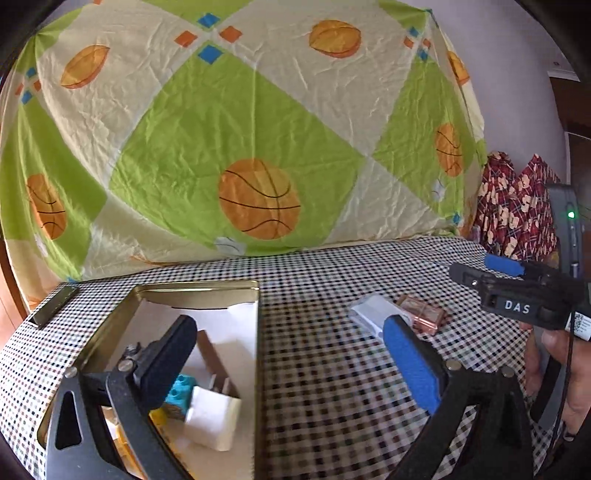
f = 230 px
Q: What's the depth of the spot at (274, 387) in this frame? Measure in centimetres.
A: 19.4
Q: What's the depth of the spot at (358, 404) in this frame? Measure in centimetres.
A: 16.8
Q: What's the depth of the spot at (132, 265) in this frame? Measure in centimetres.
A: 41.0
